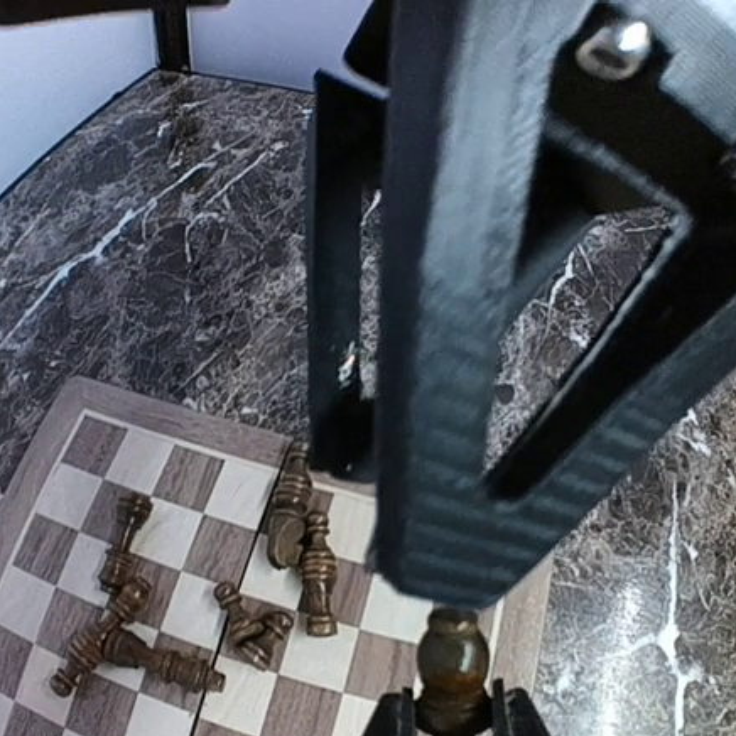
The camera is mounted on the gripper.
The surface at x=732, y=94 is 27.1 centimeters above the work surface.
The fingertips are 18.4 centimeters off the work surface.
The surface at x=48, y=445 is 2.5 centimeters above the work surface.
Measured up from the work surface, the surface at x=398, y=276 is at 25.1 centimeters.
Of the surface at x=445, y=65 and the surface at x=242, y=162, the surface at x=242, y=162 is lower.
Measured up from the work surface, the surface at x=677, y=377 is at 24.3 centimeters.
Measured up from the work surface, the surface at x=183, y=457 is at 2.5 centimeters.
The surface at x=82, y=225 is 0.0 centimeters above the work surface.
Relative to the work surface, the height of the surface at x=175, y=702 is 2.6 centimeters.
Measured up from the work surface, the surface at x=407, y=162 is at 25.9 centimeters.
